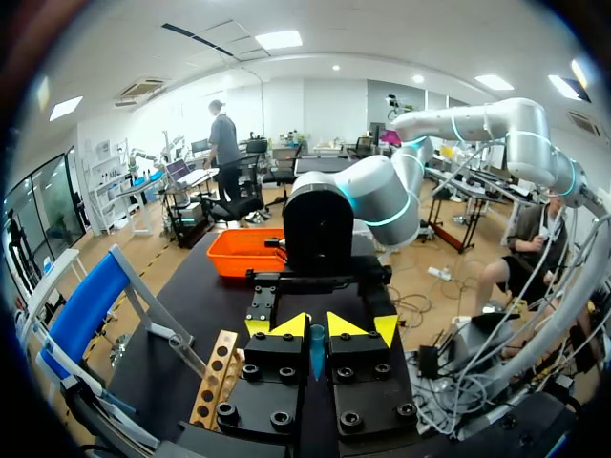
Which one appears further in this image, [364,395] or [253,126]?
[253,126]

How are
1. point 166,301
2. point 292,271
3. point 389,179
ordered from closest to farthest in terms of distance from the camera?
point 292,271 < point 389,179 < point 166,301

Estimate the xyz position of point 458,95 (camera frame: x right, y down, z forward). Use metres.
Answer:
(3.673, -3.689, 3.221)

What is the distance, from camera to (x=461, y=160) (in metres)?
3.065

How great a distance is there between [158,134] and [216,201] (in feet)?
15.524

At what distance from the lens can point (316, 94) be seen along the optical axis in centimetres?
403.5

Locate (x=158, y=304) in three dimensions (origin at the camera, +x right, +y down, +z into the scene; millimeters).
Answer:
(-319, 134, 305)

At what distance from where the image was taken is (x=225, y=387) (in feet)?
0.908

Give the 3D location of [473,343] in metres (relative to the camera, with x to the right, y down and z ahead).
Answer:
(0.800, 0.530, 0.696)

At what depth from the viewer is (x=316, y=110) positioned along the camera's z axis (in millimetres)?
4242

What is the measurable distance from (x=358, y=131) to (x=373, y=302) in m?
5.268

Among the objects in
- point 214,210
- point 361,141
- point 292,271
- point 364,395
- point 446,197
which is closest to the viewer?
point 364,395

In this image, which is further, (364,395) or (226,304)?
(226,304)

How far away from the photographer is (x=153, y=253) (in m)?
1.943

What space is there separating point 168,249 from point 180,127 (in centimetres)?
457.4

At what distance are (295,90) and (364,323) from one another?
524.7 cm

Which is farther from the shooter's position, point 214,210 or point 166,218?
point 166,218

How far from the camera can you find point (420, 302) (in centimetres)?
138.0

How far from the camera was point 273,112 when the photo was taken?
13.936 feet

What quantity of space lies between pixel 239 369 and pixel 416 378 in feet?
3.161

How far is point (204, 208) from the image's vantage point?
8.022 ft

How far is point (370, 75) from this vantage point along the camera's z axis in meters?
3.431

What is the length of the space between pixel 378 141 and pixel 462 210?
260.5cm
